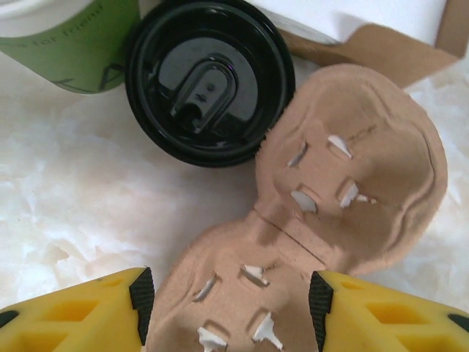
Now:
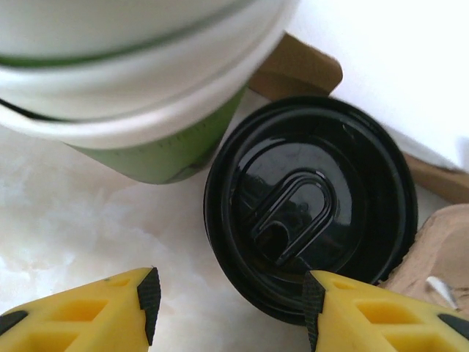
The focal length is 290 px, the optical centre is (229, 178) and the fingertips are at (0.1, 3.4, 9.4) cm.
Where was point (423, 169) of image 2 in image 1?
[314, 49]
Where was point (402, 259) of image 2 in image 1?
[283, 111]
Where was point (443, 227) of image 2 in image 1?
[316, 84]
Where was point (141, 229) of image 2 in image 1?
[93, 135]
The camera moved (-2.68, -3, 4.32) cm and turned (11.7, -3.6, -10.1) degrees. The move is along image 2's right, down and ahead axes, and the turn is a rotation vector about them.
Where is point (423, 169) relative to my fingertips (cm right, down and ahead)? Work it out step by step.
Same point in image 1: (314, 49)
Lens distortion: small
Without the rotation = (314, 49) rotated by (-11.7, 3.6, 10.1) degrees = (344, 130)
Disparity in x = 344 - 423 = -79 px
Pixels from centre = 344 - 229 = 115 px
Depth = (focal length * move right - pixels from centre * move ahead) / disparity = (290 * (-2.68) - 115 * 4.32) / (-79) = (-777.2 - 496.8) / (-79) = -1274 / (-79) = 16.1 cm
Right of the camera = (x - centre x) * depth / focal length = (423 - 229) * 16.1 / 290 = 10.8 cm
Down from the camera = (y - centre y) * depth / focal length = (169 - 178) * 16.1 / 290 = -0.5 cm
Offset = (right, down, depth) - fingertips = (10.8, -0.5, 16.1) - (0.1, 3.4, 9.4) = (10.7, -3.9, 6.7) cm
Would closing now pinch that exact spot? no
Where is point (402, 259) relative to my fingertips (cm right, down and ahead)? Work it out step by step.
Same point in image 1: (283, 111)
Lens distortion: small
Without the rotation = (283, 111) rotated by (-11.7, 3.6, 10.1) degrees = (306, 183)
Disparity in x = 306 - 402 = -96 px
Pixels from centre = 306 - 229 = 77 px
Depth = (focal length * move right - pixels from centre * move ahead) / disparity = (290 * (-2.68) - 77 * 4.32) / (-96) = (-777.2 - 332.64) / (-96) = -1109.84 / (-96) = 11.6 cm
Right of the camera = (x - centre x) * depth / focal length = (402 - 229) * 11.6 / 290 = 6.9 cm
Down from the camera = (y - centre y) * depth / focal length = (259 - 178) * 11.6 / 290 = 3.2 cm
Offset = (right, down, depth) - fingertips = (6.9, 3.2, 11.6) - (0.1, 3.4, 9.4) = (6.8, -0.2, 2.2) cm
Would closing now pinch that exact spot? no
